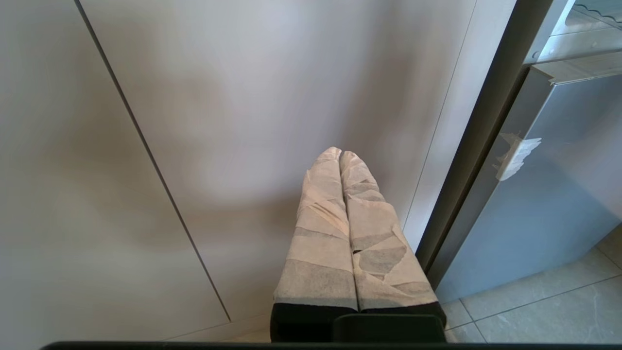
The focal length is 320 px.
- the cabinet door @ 271,97 camera distance (millimeters): 416
- depth reading for pixel 146,256 (millimeters): 562
- pixel 62,227 minus pixel 348,19 depth (millimeters): 86
